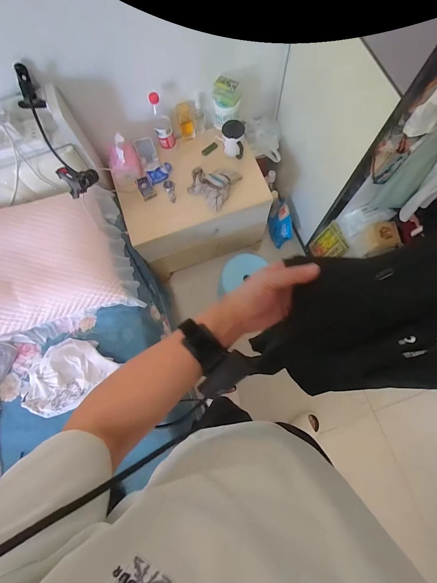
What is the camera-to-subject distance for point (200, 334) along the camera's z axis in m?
0.347

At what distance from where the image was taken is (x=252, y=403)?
1385mm

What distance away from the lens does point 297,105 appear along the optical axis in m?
1.033

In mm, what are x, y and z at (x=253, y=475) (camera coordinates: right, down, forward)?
(36, 191, 285)

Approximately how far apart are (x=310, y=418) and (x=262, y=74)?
4.946 feet

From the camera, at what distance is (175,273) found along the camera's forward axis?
1.423 meters

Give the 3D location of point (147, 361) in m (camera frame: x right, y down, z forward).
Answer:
(-0.090, 0.090, 0.351)

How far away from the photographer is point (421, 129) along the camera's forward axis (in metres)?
0.655

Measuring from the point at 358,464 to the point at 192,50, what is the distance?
184.3cm

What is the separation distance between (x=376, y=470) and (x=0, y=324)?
1703 mm

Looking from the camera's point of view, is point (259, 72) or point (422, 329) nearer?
point (422, 329)

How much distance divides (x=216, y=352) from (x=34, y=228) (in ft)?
3.139

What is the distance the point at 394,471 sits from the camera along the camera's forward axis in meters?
1.338

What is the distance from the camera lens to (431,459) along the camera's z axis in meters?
1.428

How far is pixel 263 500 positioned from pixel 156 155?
1.176 metres

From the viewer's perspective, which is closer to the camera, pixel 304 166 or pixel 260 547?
pixel 260 547

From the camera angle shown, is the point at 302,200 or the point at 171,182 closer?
the point at 171,182

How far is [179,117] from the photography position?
3.430ft

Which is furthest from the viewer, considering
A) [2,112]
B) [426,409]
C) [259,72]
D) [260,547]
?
[426,409]

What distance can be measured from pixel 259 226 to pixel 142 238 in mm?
517

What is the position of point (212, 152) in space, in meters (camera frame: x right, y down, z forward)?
(-0.022, -0.560, 1.107)

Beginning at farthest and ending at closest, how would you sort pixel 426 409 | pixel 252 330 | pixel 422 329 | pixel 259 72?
pixel 426 409, pixel 259 72, pixel 252 330, pixel 422 329

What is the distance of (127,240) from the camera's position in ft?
3.436
